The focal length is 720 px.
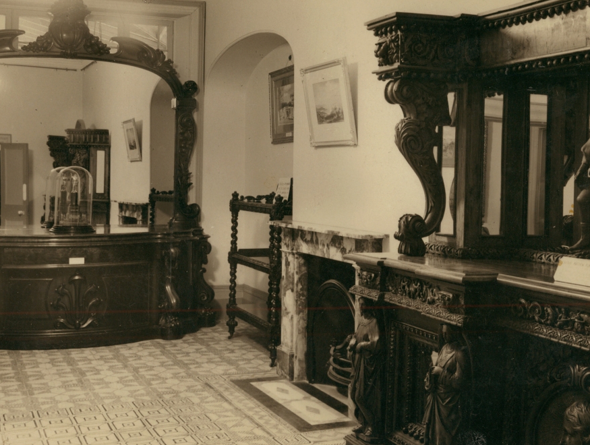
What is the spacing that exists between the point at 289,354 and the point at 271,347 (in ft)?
1.41

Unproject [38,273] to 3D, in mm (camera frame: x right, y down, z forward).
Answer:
(-2243, 446, 6282)

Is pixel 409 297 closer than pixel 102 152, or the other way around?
pixel 409 297

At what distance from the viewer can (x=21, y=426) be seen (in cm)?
424

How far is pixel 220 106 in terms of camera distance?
24.6 ft

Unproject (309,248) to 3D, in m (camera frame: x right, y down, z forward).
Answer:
(0.10, 0.18, 5.13)

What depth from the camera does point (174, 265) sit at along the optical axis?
6820mm

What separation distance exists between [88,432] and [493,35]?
10.1ft

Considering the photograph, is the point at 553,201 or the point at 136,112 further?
the point at 136,112

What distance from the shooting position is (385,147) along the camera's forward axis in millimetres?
4312

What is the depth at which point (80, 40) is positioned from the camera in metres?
6.66

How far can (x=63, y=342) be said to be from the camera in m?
6.34

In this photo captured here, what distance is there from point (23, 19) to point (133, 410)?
14.0ft

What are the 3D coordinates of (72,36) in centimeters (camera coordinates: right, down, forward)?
(-207, -173, 664)

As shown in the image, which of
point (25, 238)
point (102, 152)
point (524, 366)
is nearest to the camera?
point (524, 366)

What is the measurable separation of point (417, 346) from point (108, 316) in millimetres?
4051

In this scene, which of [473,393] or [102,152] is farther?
[102,152]

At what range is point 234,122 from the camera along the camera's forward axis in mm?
7569

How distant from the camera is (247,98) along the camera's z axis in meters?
7.57

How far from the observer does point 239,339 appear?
6742 millimetres

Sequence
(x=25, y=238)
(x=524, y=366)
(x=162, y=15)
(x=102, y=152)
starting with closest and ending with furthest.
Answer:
(x=524, y=366)
(x=25, y=238)
(x=162, y=15)
(x=102, y=152)

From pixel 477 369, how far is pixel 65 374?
374 cm

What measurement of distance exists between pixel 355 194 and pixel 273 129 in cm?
246
